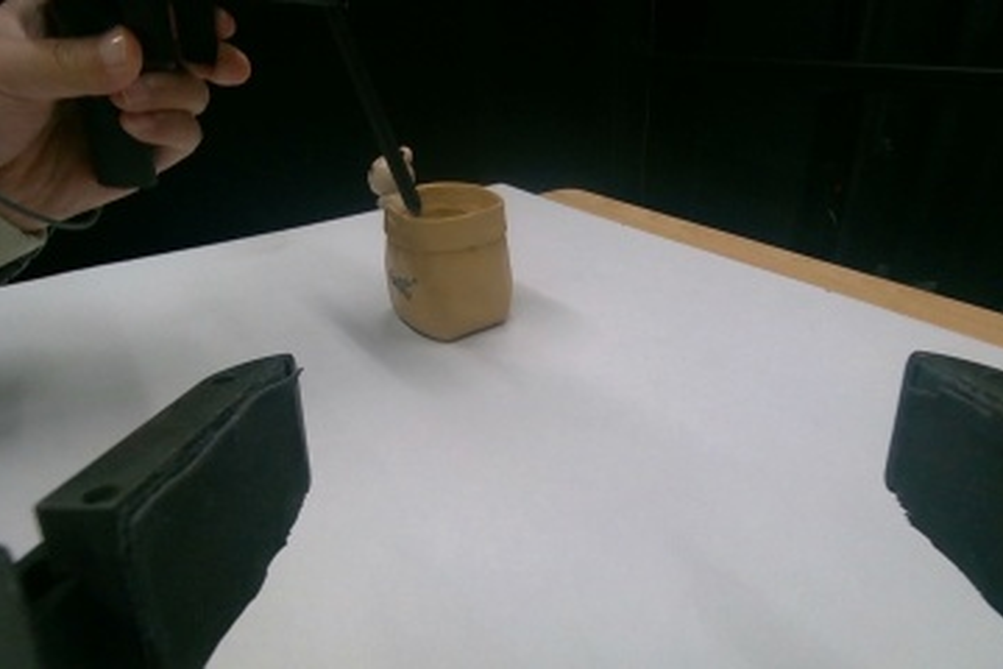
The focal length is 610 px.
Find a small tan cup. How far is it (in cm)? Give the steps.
Position in the image: (447, 268)
Edges: (385, 267), (507, 254)
Span in the image = sqrt((507 - 385)^2 + (267 - 254)^2) = 123 px
Physical span: about 7.4 cm
Depth = focal length * physical span / span in the image = 610 * 7.4 / 123 = 36.7 cm
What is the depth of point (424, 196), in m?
0.381
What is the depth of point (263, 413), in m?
0.071
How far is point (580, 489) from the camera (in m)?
0.248
